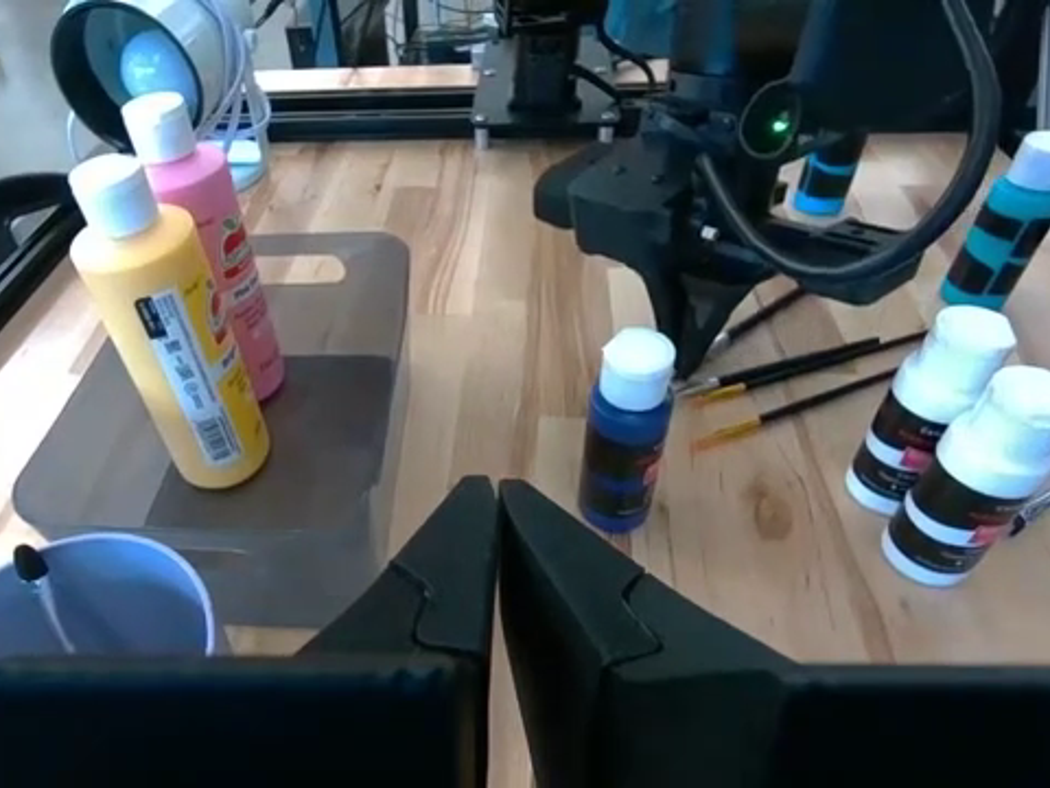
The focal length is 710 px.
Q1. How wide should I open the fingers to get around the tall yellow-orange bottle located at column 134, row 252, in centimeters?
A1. around 4.4 cm

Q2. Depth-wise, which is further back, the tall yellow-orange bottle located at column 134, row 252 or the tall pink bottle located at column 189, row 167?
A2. the tall pink bottle

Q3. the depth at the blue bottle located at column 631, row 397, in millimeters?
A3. around 274 mm

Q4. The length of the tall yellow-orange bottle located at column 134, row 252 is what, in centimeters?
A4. around 16.2 cm

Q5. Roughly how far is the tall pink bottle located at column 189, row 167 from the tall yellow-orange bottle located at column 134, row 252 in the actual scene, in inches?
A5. around 2.6 in

